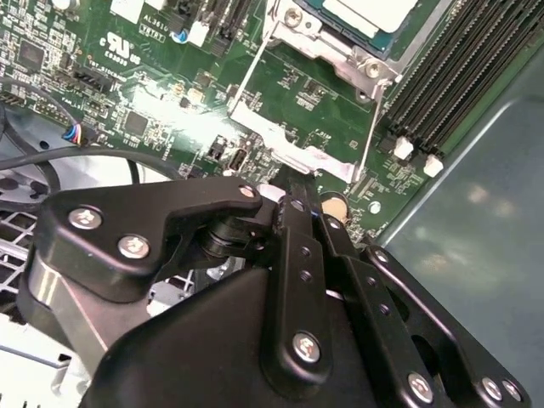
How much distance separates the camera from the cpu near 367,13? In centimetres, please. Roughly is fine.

15 cm

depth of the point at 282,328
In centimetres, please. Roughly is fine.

6 cm

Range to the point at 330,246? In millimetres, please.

113 mm

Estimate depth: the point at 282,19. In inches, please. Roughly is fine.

6 in

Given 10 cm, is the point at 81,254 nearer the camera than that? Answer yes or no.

yes

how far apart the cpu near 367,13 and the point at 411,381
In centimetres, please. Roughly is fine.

15 cm

